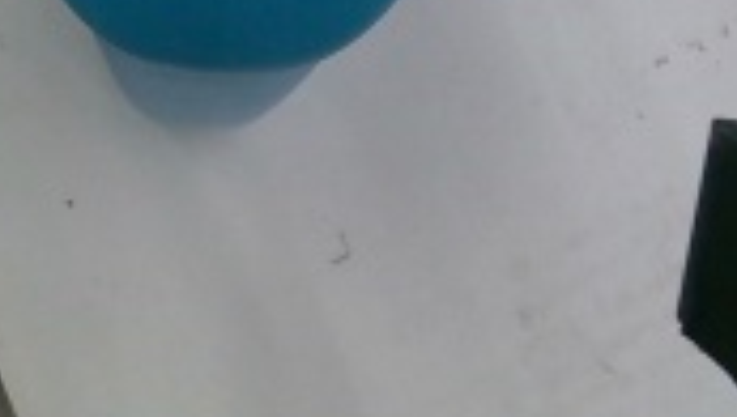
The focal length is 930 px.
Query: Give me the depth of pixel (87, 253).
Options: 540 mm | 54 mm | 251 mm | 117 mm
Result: 251 mm
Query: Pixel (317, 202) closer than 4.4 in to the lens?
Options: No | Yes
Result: No
